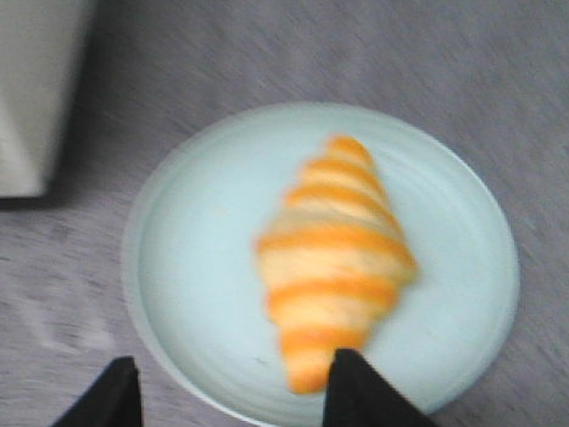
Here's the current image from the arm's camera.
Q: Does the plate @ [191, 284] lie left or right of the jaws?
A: Left.
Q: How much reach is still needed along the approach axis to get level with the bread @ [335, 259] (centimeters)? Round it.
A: Around 17 centimeters.
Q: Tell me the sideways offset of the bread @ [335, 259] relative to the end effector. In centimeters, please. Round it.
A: 5 centimeters to the right.
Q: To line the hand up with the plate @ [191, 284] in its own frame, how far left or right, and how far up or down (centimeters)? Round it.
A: 2 centimeters to the left / 7 centimeters down.
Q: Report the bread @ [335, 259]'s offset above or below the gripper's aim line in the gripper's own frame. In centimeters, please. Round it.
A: 4 centimeters down.
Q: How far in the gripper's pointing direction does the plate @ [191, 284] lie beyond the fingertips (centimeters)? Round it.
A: Around 20 centimeters.
